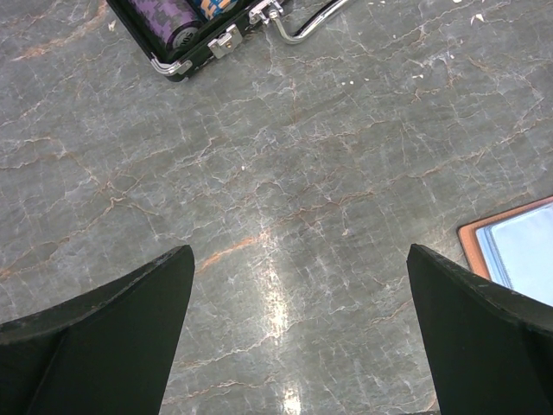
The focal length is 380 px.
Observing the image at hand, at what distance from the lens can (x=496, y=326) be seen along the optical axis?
7.9 centimetres

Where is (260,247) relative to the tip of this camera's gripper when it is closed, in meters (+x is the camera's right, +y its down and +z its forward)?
(-0.023, 0.016, 0.182)

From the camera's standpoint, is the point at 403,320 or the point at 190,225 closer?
the point at 403,320

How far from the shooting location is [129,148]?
35.2 cm

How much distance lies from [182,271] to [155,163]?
0.231 meters

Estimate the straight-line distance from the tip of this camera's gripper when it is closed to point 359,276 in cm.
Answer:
18.4

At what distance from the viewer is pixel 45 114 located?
14.37 inches

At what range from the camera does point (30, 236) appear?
1.188 feet

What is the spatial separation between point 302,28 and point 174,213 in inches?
7.88

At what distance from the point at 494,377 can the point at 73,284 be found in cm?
36.2

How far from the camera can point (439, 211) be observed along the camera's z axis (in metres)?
0.310

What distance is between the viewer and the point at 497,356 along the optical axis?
78 millimetres

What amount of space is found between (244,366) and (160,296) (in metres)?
0.240

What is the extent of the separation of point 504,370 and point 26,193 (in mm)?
406

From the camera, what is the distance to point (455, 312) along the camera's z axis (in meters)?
0.100

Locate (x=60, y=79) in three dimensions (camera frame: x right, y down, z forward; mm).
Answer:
(-201, -119, 364)

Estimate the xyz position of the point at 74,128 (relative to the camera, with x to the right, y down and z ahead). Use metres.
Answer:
(-0.186, -0.073, 0.360)

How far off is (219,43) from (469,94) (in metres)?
0.214

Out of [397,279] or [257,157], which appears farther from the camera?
[257,157]

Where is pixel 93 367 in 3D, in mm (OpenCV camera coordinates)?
(-38, 34, 82)

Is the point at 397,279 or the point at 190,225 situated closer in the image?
the point at 397,279

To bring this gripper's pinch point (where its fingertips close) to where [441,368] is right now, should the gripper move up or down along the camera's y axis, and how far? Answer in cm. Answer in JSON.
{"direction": "down", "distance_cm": 3.1}

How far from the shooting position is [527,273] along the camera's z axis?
287 mm

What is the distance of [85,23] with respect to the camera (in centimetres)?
36.3

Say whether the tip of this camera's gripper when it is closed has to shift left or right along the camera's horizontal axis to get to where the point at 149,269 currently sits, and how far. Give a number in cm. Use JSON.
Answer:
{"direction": "left", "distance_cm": 4.9}
